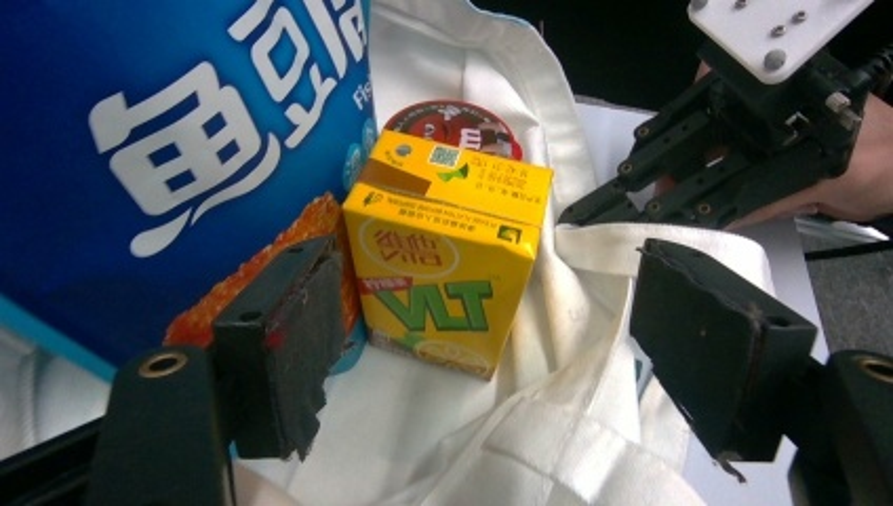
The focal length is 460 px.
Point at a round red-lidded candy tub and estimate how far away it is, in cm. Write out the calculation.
Position in the image: (453, 117)
Edge pixels: (401, 109), (512, 137)
Apparent size = √((512 − 401)² + (137 − 109)²) = 114 px
True size ≈ 5.5 cm
Depth = focal length × true size / apparent size = 460 × 5.5 / 114 = 22.2 cm
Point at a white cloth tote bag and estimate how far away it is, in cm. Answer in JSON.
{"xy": [548, 420], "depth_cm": 14.7}
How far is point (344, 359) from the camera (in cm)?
21.5
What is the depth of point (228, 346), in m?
0.068
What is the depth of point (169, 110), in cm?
9.5
